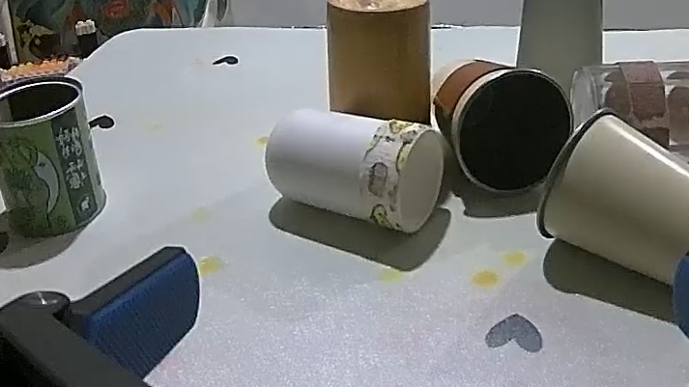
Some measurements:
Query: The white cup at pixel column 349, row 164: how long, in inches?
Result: 4.2 in.
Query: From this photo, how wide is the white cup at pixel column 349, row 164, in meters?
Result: 0.058 m.
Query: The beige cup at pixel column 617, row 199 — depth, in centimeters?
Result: 35.4 cm.
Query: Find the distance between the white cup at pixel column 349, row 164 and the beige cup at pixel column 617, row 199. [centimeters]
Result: 14.8 cm.
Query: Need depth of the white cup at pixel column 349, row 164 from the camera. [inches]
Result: 15.8 in.
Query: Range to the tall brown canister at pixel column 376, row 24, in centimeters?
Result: 43.8 cm.
